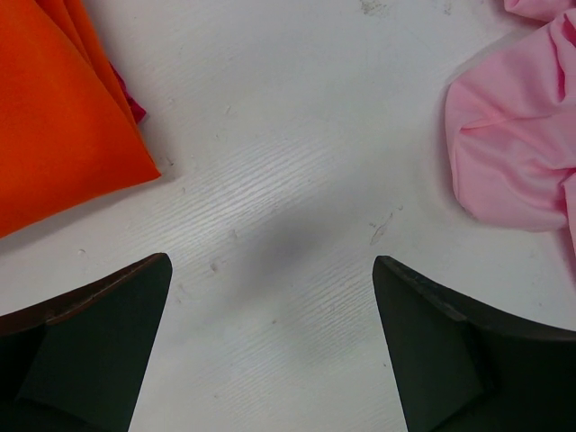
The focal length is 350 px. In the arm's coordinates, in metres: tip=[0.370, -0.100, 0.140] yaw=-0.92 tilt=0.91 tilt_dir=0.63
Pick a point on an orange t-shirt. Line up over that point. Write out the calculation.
Orange t-shirt: pixel (54, 117)
Spot straight below the gripper: (274, 248)
Offset right in the image ≈ -0.126 m
Offset up in the image ≈ 0.079 m
Image right, in the arm's axes = (cos(yaw), sin(yaw)) = (cos(-0.92), sin(-0.92)) = (0.606, -0.796)
Image up, in the arm's axes = (-sin(yaw), cos(yaw)) = (0.796, 0.606)
Move = offset right × image right + offset up × image up = -0.126 × (0.606, -0.796) + 0.079 × (0.796, 0.606) = (-0.013, 0.148) m
Goal = tip + move = (0.370, -0.100) + (-0.013, 0.148) = (0.357, 0.048) m
Length of the move = √((-0.013)² + 0.148²) = 0.149 m
Already lined up (within 0.02 m)? 0.149 ≥ 0.02, so no
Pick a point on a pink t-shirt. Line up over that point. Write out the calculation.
Pink t-shirt: pixel (513, 135)
Spot straight below the gripper: (274, 248)
Offset right in the image ≈ 0.174 m
Offset up in the image ≈ 0.083 m
Image right, in the arm's axes = (cos(yaw), sin(yaw)) = (cos(-0.92), sin(-0.92)) = (0.606, -0.796)
Image up, in the arm's axes = (-sin(yaw), cos(yaw)) = (0.796, 0.606)
Move = offset right × image right + offset up × image up = 0.174 × (0.606, -0.796) + 0.083 × (0.796, 0.606) = (0.172, -0.088) m
Goal = tip + move = (0.370, -0.100) + (0.172, -0.088) = (0.542, -0.188) m
Length of the move = √(0.172² + (-0.088)²) = 0.193 m
Already lined up (within 0.02 m)? 0.193 ≥ 0.02, so no
